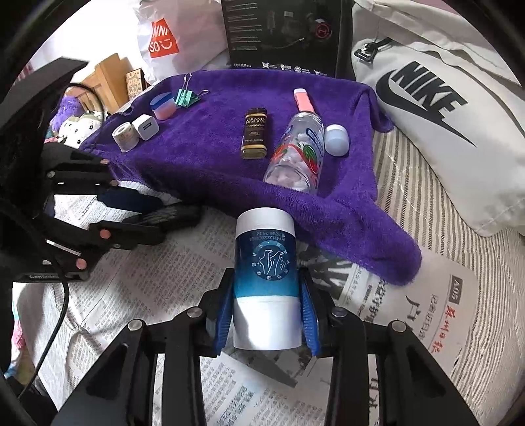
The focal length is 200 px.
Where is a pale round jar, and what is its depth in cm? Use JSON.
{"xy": [336, 139], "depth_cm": 15.5}
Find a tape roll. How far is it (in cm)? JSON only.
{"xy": [123, 136], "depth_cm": 19.0}
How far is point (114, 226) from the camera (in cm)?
11.1
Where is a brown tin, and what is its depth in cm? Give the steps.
Position in the image: (255, 134)
Edges: (242, 133), (266, 133)
Size in the image = 266 - 242 = 24 px
True size ~ 2.2 cm
Depth = focal length * true size / size in the image = 200 * 2.2 / 24 = 18.3 cm
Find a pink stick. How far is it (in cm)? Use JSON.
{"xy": [303, 99], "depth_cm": 20.6}
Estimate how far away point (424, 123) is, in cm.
14.2
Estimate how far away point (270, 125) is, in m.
0.199
